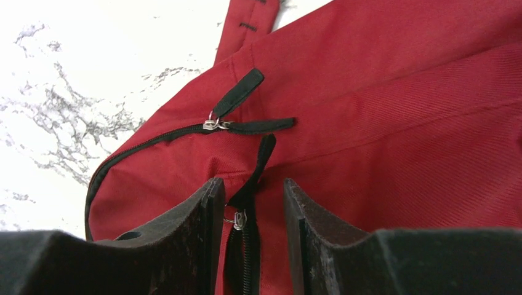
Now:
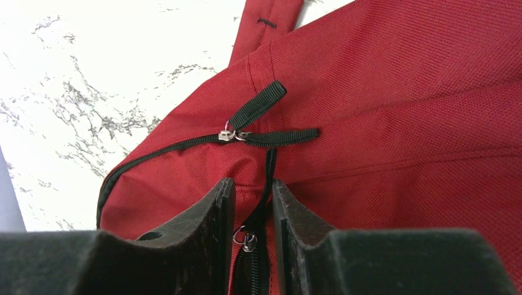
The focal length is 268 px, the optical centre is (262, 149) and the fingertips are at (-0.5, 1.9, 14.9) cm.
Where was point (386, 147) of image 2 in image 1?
[357, 126]
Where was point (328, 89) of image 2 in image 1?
[303, 80]
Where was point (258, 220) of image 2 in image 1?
[244, 197]
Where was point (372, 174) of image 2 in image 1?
[347, 150]
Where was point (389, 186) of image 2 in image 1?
[363, 159]
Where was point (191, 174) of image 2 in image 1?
[178, 163]
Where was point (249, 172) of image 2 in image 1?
[234, 159]
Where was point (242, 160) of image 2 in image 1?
[226, 147]
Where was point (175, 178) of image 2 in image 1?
[162, 168]
